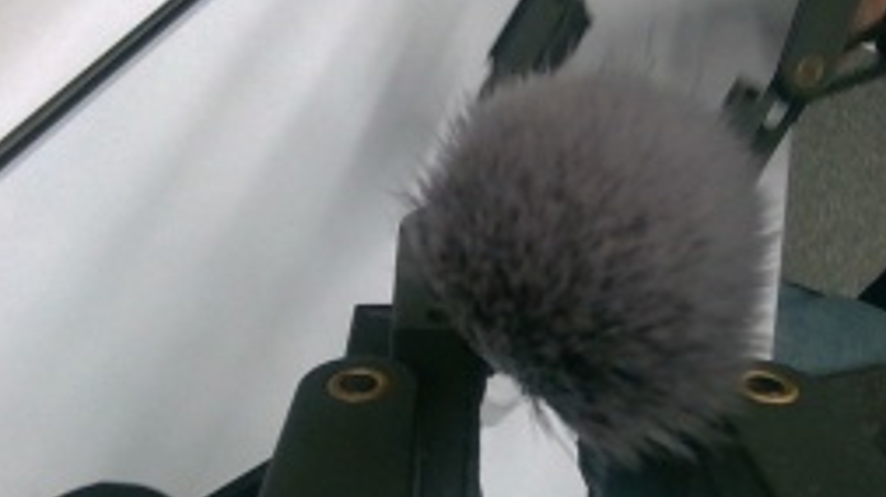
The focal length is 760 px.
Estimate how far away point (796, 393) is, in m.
0.07
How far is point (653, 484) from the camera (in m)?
0.07
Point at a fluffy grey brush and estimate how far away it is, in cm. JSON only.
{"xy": [586, 236], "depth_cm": 7.0}
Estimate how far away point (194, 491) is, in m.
0.19
